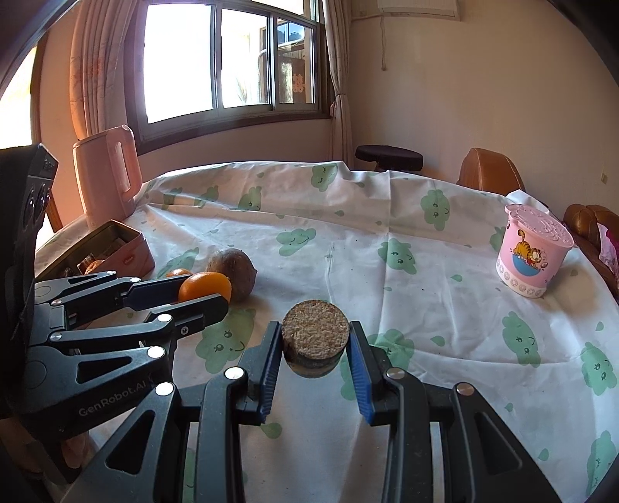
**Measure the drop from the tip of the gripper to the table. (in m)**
0.041 m

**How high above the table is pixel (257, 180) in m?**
0.039 m

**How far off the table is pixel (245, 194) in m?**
0.019 m

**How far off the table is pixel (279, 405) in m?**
0.000 m

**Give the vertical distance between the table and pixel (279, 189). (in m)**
0.028 m

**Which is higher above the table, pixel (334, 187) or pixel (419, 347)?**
pixel (334, 187)

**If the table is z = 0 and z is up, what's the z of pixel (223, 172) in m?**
0.049 m

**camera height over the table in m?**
0.148 m

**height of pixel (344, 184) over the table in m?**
0.043 m

